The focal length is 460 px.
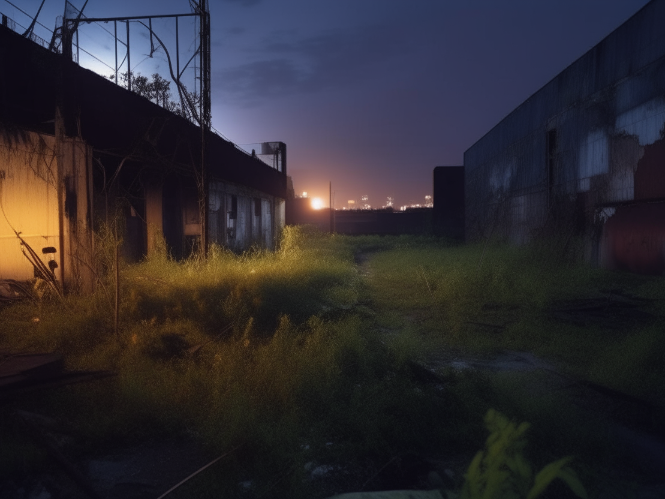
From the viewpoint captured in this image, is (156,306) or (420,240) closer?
(156,306)

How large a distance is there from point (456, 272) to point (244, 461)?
9.21 meters

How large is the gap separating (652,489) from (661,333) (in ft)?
11.3

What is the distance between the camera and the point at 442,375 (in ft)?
15.8

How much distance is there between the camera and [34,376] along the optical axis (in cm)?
406

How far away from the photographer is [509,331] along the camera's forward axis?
670 centimetres

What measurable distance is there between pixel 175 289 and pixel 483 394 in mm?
5818

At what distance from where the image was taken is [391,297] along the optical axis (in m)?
10.2

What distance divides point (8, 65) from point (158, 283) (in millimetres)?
4075

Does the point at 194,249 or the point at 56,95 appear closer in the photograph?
the point at 56,95

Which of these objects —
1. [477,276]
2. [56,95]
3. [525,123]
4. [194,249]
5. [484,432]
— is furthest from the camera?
[525,123]

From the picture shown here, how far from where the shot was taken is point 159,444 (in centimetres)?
366

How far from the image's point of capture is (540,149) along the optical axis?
15.1 meters

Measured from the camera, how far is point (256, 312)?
721 centimetres

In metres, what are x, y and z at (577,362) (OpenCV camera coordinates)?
(2.90, 1.34, 5.37)

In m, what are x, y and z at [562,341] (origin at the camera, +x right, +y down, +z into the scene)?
(3.08, 1.23, 6.05)

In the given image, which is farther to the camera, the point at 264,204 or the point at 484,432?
the point at 264,204

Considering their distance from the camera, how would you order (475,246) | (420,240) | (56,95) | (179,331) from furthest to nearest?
(420,240), (475,246), (56,95), (179,331)

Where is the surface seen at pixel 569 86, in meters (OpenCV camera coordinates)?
(6.76, -4.64, 12.92)

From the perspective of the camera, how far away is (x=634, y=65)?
984 centimetres

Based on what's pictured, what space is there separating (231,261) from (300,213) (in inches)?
1337

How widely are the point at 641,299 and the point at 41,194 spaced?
10467 millimetres

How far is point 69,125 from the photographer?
7.84 meters
